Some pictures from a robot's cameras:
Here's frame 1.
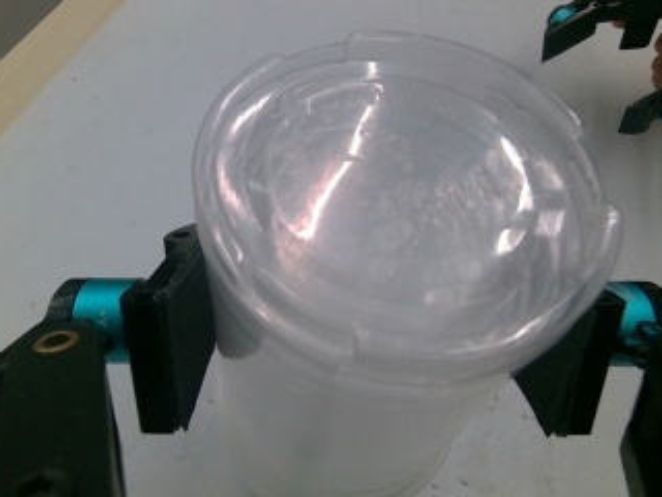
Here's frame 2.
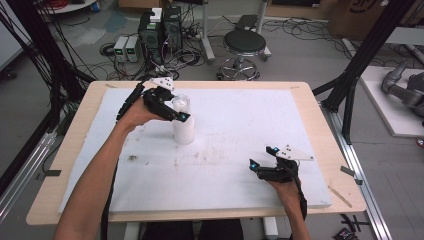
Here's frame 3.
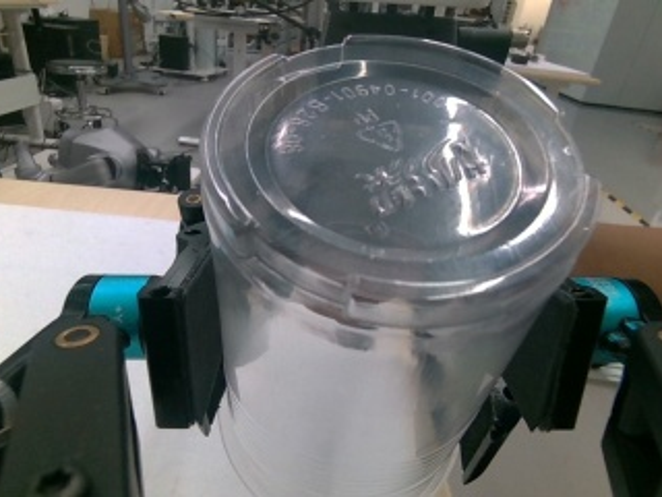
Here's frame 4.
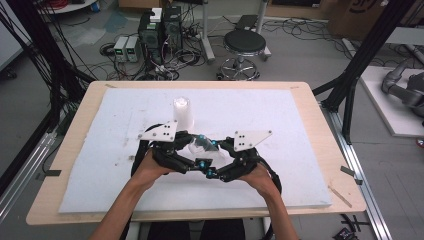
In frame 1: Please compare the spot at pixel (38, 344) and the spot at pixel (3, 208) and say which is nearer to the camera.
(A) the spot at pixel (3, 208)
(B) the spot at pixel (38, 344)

(B)

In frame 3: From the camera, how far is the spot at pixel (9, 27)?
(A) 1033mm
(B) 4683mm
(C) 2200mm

(C)

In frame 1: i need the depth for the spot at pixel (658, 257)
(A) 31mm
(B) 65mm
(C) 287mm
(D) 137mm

(C)

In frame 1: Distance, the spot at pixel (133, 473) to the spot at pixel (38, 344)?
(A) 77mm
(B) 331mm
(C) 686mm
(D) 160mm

(D)

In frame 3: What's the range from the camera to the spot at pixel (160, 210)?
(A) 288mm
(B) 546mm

(B)

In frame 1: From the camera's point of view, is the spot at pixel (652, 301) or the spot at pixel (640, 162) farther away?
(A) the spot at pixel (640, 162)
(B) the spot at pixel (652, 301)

(A)

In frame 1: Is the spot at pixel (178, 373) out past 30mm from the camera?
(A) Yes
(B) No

(A)

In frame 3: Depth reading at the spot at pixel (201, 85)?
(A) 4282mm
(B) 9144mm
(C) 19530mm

(A)

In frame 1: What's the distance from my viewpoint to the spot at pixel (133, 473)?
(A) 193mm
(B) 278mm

(A)

